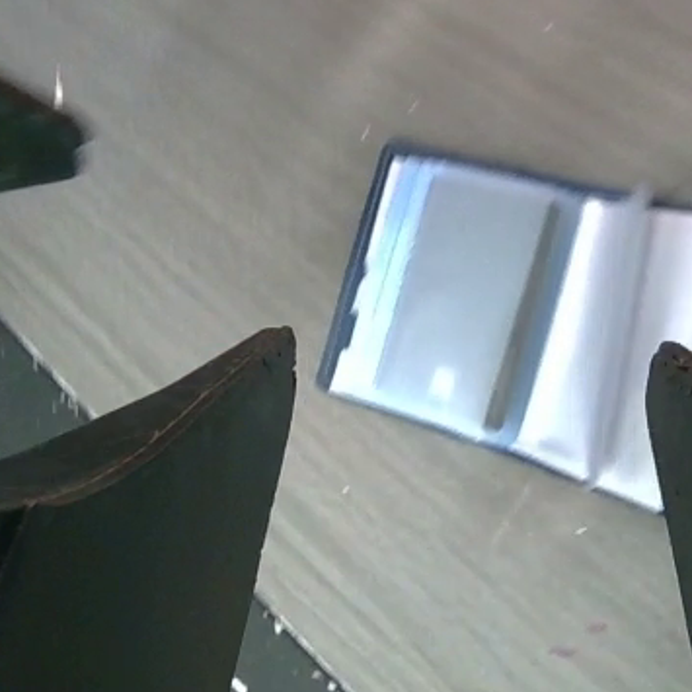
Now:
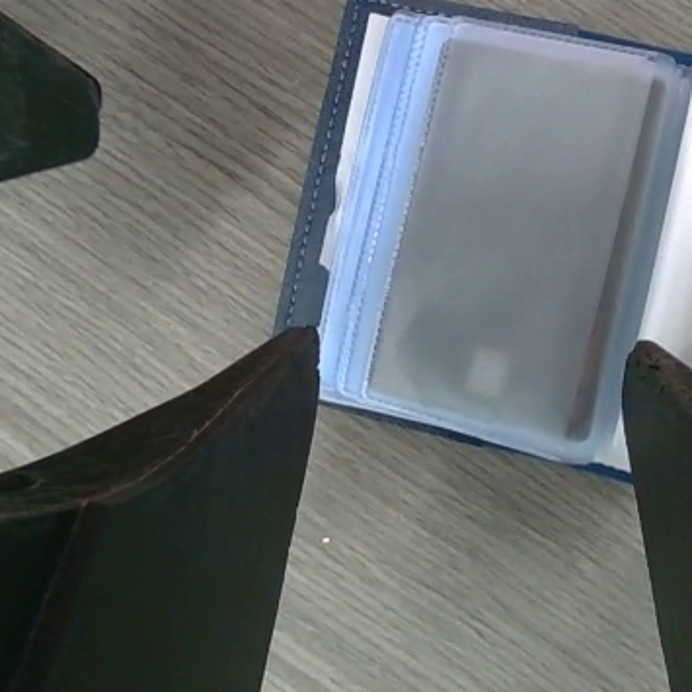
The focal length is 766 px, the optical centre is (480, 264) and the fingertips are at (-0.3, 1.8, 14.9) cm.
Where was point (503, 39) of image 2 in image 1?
[464, 177]
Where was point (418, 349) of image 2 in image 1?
[404, 366]
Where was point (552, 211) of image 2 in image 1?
[487, 283]
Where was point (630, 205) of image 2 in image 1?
[534, 280]
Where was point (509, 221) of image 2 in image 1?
[462, 288]
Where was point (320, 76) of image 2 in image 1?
[363, 196]
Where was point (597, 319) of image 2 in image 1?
[508, 352]
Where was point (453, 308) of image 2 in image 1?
[426, 341]
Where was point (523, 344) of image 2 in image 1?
[465, 365]
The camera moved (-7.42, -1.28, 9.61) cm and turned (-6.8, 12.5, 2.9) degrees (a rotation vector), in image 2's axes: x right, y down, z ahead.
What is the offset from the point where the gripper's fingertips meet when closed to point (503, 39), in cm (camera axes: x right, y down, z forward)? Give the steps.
Match in image 1: (464, 177)
Lens distortion: small
Corrected for the turn = (464, 177) rotated by (6.8, -12.5, -2.9) degrees = (284, 84)
Disparity in x = 284 − 503 = -219 px
Pixels from centre = 284 − 480 = -196 px
Depth = (focal length × move right − pixels from centre × move ahead) ÷ disparity = (766 × (-7.42) − (-196) × 9.61) ÷ (-219) = (-5683.72 − (-1883.56)) ÷ (-219) = -3800.16 ÷ (-219) = 17.4 cm
Right of the camera = (x − centre x) × depth ÷ focal length = (503 − 480) × 17.4 ÷ 766 = 0.5 cm
Down from the camera = (y − centre y) × depth ÷ focal length = (39 − 264) × 17.4 ÷ 766 = -5.1 cm
Offset = (right, down, depth) − fingertips = (0.5, -5.1, 17.4) − (-0.3, 1.8, 14.9) = (0.8, -6.9, 2.5) cm
Is that point where the fingertips would close? no
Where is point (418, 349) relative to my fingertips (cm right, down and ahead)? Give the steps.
Match in image 1: (404, 366)
Lens distortion: small
Corrected for the turn = (404, 366) rotated by (6.8, -12.5, -2.9) degrees = (233, 285)
Disparity in x = 233 − 418 = -185 px
Pixels from centre = 233 − 480 = -247 px
Depth = (focal length × move right − pixels from centre × move ahead) ÷ disparity = (766 × (-7.42) − (-247) × 9.61) ÷ (-185) = (-5683.72 − (-2373.67)) ÷ (-185) = -3310.05 ÷ (-185) = 17.9 cm
Right of the camera = (x − centre x) × depth ÷ focal length = (418 − 480) × 17.9 ÷ 766 = -1.4 cm
Down from the camera = (y − centre y) × depth ÷ focal length = (349 − 264) × 17.9 ÷ 766 = 2.0 cm
Offset = (right, down, depth) − fingertips = (-1.4, 2.0, 17.9) − (-0.3, 1.8, 14.9) = (-1.1, 0.2, 3.0) cm
Is that point where the fingertips would close? no
